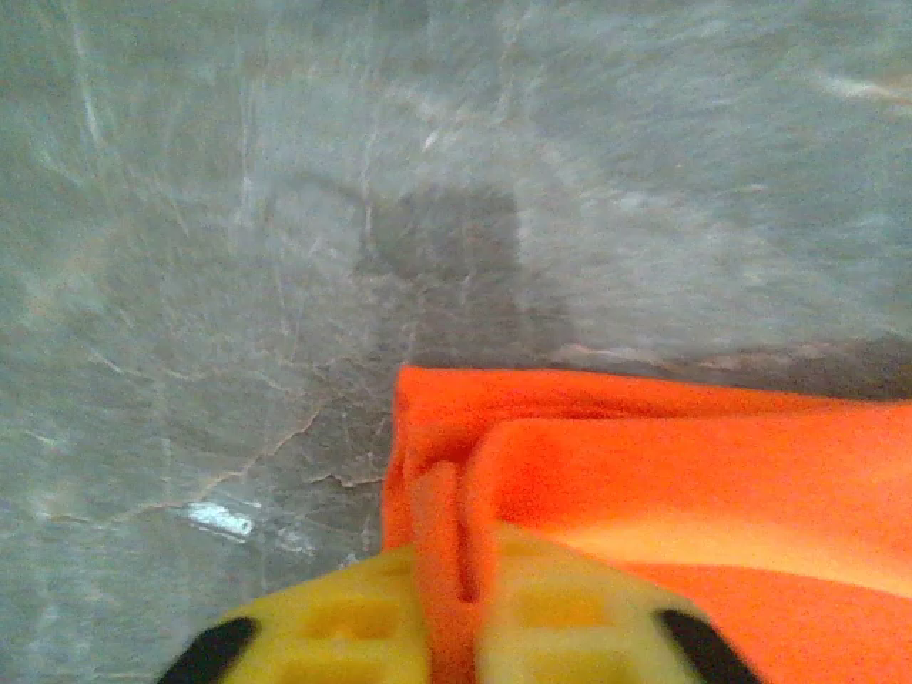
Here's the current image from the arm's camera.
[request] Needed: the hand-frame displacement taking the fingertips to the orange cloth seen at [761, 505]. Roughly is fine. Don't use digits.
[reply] right five centimetres / up one centimetre / forward zero centimetres
